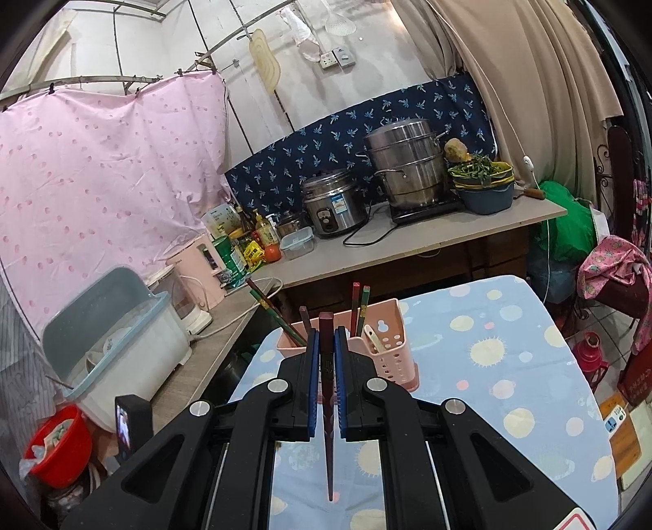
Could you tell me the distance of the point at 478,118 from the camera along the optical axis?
84.2 cm

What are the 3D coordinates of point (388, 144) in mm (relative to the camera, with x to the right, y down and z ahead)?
(212, -454, 787)

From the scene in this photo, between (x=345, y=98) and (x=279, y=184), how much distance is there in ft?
1.99

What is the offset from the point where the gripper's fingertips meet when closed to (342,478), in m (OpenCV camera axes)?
(0.019, 0.248, 0.138)

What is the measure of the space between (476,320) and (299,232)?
863 millimetres

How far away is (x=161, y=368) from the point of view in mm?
489

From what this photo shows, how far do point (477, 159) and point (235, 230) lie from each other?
1179 mm

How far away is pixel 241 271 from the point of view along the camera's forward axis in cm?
102.8

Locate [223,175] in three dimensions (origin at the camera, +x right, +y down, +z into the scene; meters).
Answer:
(-0.611, -0.580, 1.320)

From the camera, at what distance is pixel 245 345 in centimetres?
83.5

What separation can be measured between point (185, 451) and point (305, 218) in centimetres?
127.5

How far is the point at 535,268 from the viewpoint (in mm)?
805

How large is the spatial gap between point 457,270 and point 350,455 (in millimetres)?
756

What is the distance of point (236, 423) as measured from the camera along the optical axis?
5.6cm

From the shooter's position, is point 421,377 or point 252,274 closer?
point 421,377

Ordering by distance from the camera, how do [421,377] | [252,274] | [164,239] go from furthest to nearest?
[252,274]
[164,239]
[421,377]

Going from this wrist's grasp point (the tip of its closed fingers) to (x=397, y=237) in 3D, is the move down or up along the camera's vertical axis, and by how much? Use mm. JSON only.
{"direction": "up", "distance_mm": 164}

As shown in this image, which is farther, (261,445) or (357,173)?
(357,173)

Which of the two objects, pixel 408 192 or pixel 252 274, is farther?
pixel 252 274

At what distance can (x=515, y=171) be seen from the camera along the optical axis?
86.7 cm

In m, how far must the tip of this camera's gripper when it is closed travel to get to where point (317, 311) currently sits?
0.93

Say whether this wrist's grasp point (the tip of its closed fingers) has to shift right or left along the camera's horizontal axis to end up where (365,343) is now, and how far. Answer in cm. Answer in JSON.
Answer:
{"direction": "right", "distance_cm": 4.9}

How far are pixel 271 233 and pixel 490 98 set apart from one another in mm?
1269

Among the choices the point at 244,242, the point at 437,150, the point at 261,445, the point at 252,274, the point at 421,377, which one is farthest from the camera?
the point at 244,242

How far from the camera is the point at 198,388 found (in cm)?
46.8

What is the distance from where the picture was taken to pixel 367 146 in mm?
867

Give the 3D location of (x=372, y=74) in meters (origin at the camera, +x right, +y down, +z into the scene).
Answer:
(0.236, -1.048, 1.007)
